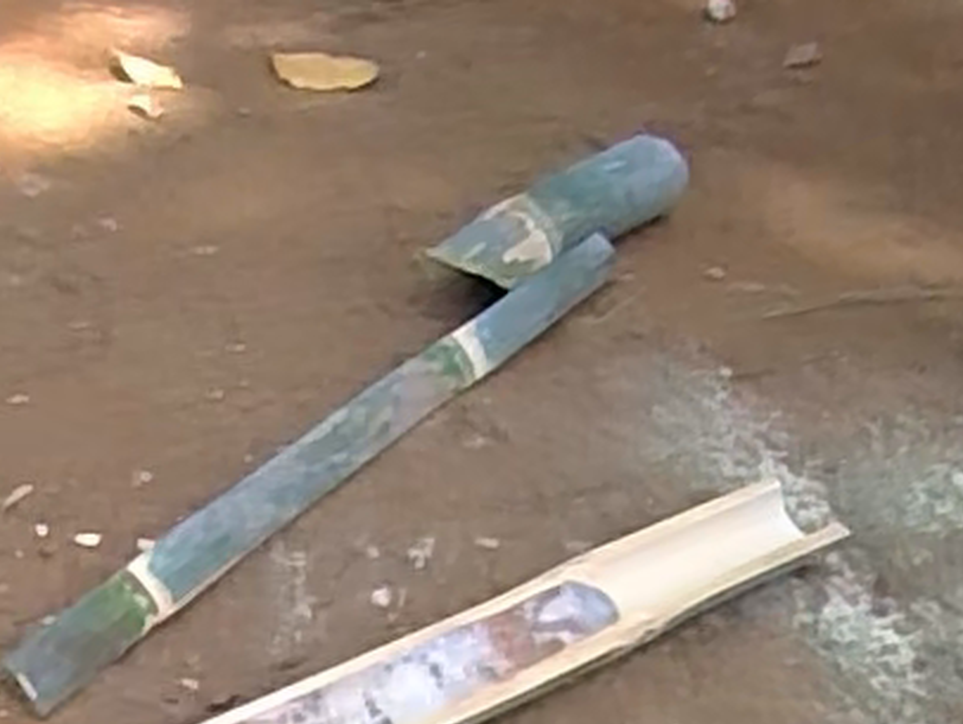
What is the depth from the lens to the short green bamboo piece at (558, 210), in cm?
123.1
